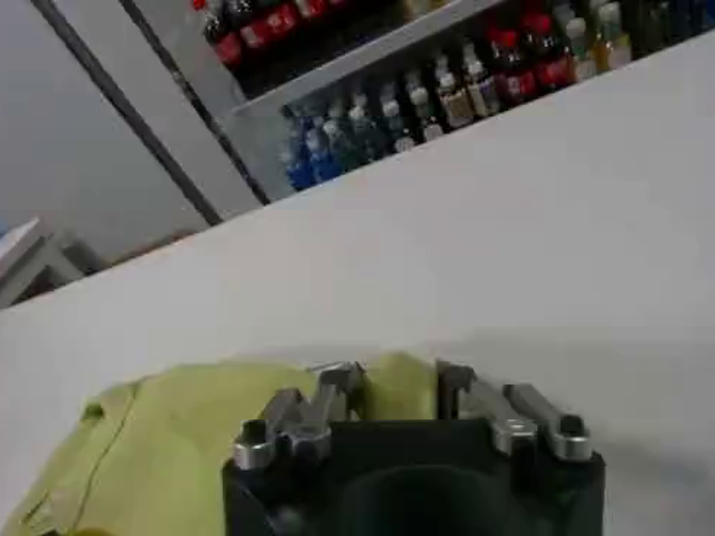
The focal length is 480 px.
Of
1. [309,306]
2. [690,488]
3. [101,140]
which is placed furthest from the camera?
[101,140]

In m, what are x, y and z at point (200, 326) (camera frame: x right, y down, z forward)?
(-0.125, 0.047, 0.392)

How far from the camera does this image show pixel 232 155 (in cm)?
115.6

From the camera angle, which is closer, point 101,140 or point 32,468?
point 32,468

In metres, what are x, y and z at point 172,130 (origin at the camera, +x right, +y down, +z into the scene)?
(-0.697, -0.519, 1.873)

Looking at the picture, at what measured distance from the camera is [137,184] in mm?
2038

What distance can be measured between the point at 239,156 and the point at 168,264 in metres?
0.70

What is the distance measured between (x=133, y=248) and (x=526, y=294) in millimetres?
2305

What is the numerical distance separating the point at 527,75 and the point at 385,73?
1.288ft

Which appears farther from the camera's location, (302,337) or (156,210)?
(156,210)

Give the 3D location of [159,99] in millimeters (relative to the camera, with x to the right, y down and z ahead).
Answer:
(-716, -608, 1797)

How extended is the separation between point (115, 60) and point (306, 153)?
3.096 feet

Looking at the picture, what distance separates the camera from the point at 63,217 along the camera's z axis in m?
2.21

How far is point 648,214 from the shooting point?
0.25 metres

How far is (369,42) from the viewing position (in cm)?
103.3

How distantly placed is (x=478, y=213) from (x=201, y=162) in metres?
1.80

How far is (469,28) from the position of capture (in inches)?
46.28

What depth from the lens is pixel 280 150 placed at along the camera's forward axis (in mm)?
1323

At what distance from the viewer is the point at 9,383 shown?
1.603 ft

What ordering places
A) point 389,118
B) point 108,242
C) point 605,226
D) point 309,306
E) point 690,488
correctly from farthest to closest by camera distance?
point 108,242 → point 389,118 → point 309,306 → point 605,226 → point 690,488

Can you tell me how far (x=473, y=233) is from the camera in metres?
0.31

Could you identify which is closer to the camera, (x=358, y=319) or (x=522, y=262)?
(x=522, y=262)

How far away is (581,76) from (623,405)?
104.9cm
